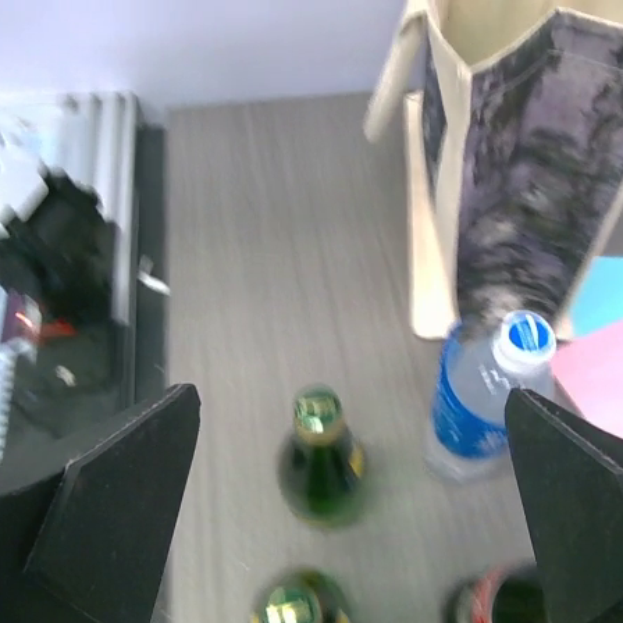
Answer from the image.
> On a centred gripper, which side is a bumper pad against the bag at [543, 104] least needed, left or right?
left
> Does the right half of the photo contain more or less of the bottle at [465, 448] than the left half?
more
> Want the bottle at [465, 448] closer to the image centre? Push it from which side, left or right?
right
